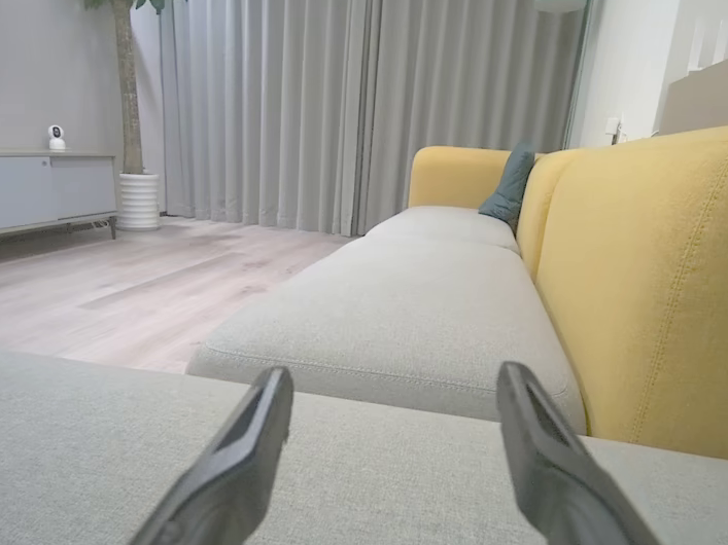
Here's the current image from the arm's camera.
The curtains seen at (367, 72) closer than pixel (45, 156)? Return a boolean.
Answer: False
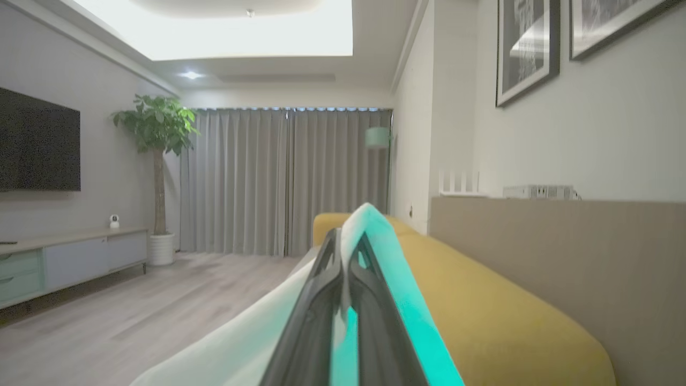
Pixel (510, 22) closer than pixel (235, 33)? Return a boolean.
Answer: True
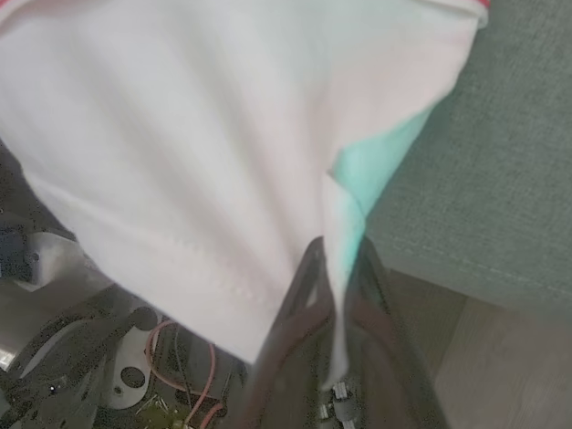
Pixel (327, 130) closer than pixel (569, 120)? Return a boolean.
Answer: True
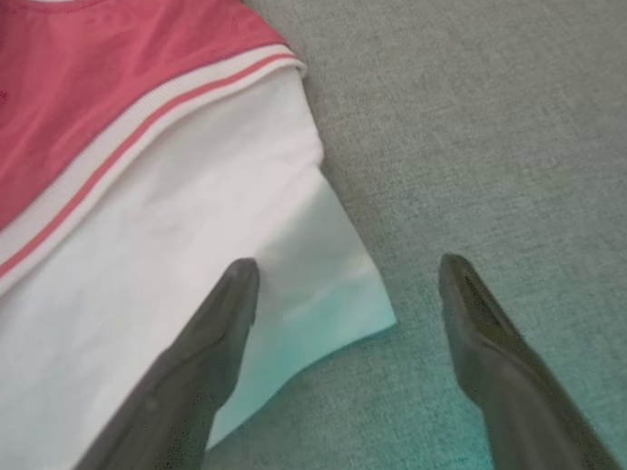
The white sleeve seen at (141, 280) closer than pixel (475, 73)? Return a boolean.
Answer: True
